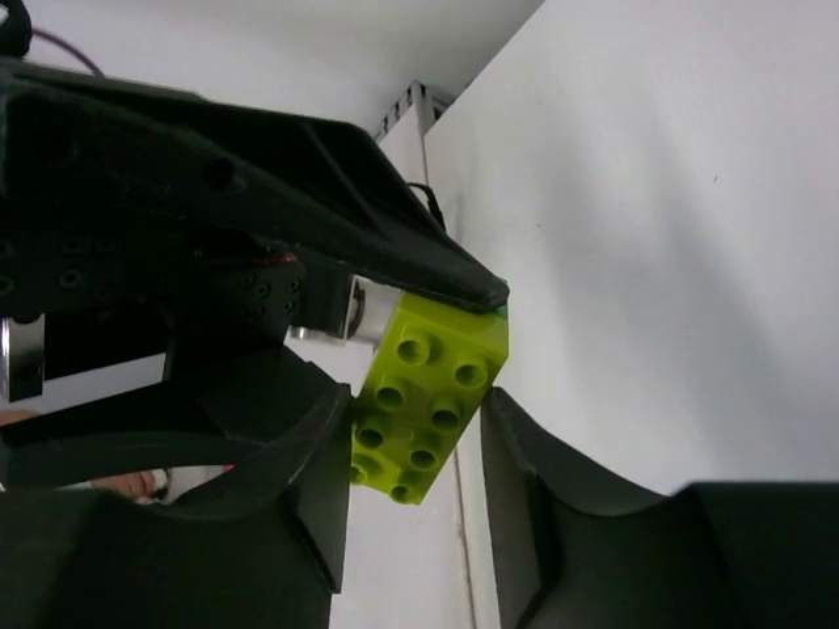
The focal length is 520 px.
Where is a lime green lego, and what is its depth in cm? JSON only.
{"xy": [441, 354], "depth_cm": 13.3}
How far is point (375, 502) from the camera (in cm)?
56.7
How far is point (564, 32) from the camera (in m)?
0.47
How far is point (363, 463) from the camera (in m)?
0.15
